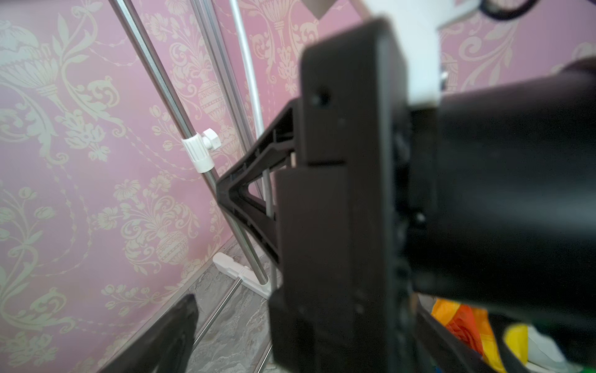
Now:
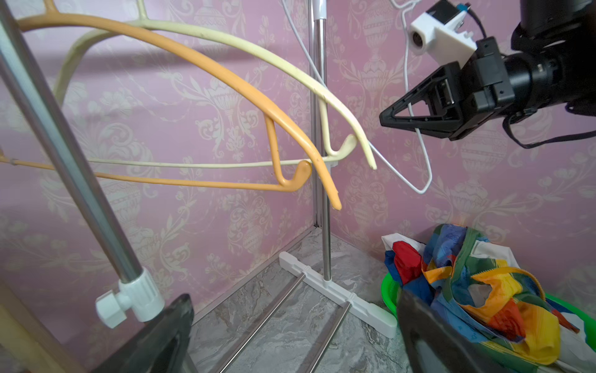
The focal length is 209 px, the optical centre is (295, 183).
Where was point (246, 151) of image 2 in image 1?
[113, 144]
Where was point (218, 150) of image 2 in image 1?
[53, 153]
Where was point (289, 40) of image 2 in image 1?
out of view
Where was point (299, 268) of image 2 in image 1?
[234, 271]
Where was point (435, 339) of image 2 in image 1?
on the gripper
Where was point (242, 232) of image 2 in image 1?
[152, 246]
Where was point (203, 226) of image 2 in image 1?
[74, 259]
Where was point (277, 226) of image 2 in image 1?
[207, 223]
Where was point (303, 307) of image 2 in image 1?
[240, 320]
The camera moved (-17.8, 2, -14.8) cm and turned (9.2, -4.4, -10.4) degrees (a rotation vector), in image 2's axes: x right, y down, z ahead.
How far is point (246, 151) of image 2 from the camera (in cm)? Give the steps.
In image 1: (113, 144)
Lens distortion: small
Corrected for the turn = (113, 144) rotated by (-9.2, 4.4, 10.4) degrees = (150, 151)
Shift in x = 150 - 246 = -96 px
Pixels from centre = 150 - 295 = -145 px
Depth = (focal length × move right - pixels from centre × move ahead) / shift = (209 × (-17.8) - (-145) × (-14.8)) / (-96) = (-3720.2 - 2146) / (-96) = -5866.2 / (-96) = 61.1 cm
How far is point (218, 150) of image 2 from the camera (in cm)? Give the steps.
In image 1: (53, 153)
Lens distortion: small
Corrected for the turn = (53, 153) rotated by (-9.2, 4.4, 10.4) degrees = (98, 150)
Shift in x = 98 - 218 = -120 px
Pixels from centre = 98 - 295 = -197 px
Depth = (focal length × move right - pixels from centre × move ahead) / shift = (209 × (-17.8) - (-197) × (-14.8)) / (-120) = (-3720.2 - 2915.6) / (-120) = -6635.8 / (-120) = 55.3 cm
